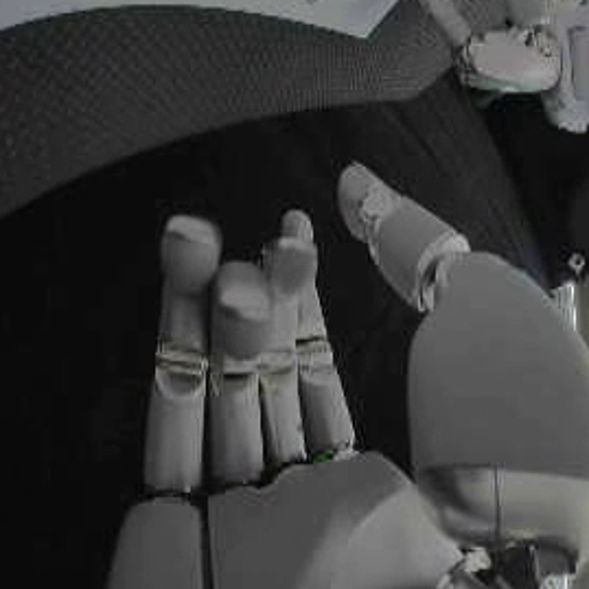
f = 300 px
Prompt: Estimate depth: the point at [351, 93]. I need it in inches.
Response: Around 17.6 inches.

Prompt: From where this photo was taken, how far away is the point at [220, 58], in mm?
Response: 223 millimeters.

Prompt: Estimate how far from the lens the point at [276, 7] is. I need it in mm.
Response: Close to 203 millimeters.

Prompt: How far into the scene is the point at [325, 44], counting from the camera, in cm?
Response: The depth is 29.1 centimeters.

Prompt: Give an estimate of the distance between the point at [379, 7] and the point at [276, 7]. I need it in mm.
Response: I'd say 146 millimeters.

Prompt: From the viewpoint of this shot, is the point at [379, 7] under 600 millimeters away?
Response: yes

